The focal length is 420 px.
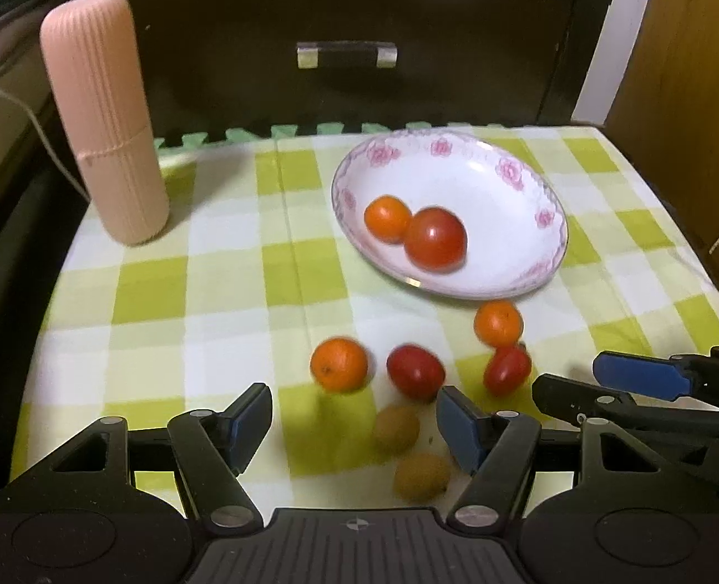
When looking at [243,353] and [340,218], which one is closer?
[243,353]

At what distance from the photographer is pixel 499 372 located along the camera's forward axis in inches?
9.31

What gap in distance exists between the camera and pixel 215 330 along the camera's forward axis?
0.841ft

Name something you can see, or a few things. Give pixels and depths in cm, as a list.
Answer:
- metal handle [347, 54]: 33.0 cm
- tall pink ribbed case [105, 116]: 20.0 cm
- small orange [386, 219]: 28.4 cm
- red tomato [436, 239]: 26.5 cm

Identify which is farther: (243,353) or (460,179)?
(460,179)

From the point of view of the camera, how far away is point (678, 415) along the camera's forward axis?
103 mm

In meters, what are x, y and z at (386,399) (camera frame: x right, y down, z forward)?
(0.016, 0.063, 0.240)

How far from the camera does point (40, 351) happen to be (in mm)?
226

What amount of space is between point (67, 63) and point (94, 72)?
0.71 inches

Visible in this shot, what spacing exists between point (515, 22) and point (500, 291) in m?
0.284

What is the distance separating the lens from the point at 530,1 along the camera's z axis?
1.008ft

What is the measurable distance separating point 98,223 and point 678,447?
40.2cm

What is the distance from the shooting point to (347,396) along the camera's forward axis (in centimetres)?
24.0

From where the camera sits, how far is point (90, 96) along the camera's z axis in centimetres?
18.5

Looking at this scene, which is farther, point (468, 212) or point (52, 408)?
point (468, 212)

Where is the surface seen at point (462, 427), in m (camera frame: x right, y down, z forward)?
(0.030, 0.040, 0.115)

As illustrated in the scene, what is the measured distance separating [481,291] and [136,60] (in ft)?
0.893

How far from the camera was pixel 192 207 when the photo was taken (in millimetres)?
322
